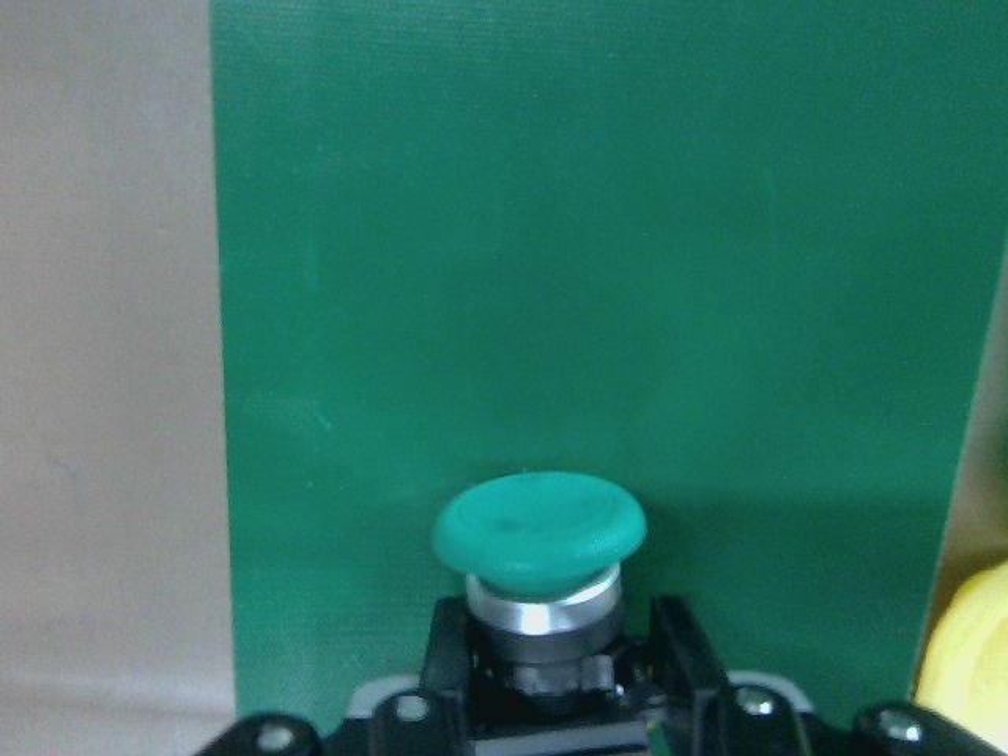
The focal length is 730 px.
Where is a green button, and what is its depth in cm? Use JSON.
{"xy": [533, 534], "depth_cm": 13.4}
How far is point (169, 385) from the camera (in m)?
0.220
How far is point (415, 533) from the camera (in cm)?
15.2
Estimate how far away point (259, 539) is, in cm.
15.2
